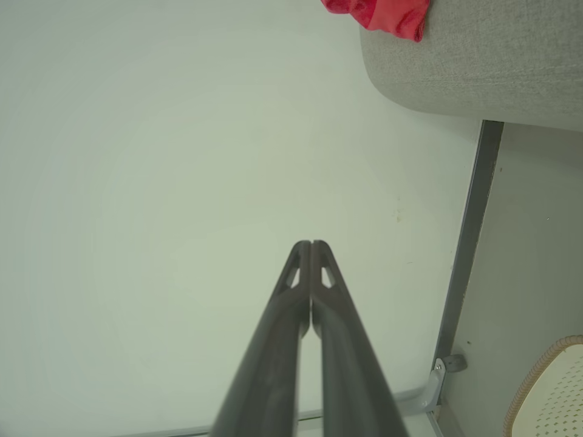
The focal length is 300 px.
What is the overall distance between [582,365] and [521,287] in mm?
243

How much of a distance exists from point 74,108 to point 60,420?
0.82m

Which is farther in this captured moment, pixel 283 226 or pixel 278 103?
pixel 283 226

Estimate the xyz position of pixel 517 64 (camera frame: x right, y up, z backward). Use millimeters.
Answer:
(134, 93, -166)

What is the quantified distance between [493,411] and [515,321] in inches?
10.65

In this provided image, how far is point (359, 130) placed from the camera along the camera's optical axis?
0.57 meters

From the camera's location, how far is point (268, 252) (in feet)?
2.17

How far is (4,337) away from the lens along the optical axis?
2.205ft

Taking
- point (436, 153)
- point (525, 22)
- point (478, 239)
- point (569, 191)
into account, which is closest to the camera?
point (525, 22)

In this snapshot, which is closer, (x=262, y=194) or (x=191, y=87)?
(x=191, y=87)

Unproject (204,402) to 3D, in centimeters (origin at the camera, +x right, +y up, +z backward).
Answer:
(-25.0, -52.5, -83.3)

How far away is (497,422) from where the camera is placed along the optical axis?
622mm

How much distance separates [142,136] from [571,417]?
0.85 m

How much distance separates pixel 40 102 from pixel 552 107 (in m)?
0.67

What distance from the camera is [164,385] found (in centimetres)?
78.8

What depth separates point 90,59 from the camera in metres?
0.50

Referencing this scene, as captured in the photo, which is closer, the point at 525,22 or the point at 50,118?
the point at 525,22

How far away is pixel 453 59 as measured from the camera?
21.9 cm

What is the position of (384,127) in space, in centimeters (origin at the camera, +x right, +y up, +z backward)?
(17.9, 17.5, -56.7)

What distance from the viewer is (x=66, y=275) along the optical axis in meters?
0.63

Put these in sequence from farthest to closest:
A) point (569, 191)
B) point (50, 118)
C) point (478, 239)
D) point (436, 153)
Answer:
point (478, 239) → point (436, 153) → point (50, 118) → point (569, 191)

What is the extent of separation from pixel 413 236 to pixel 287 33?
0.48 meters

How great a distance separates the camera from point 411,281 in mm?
720
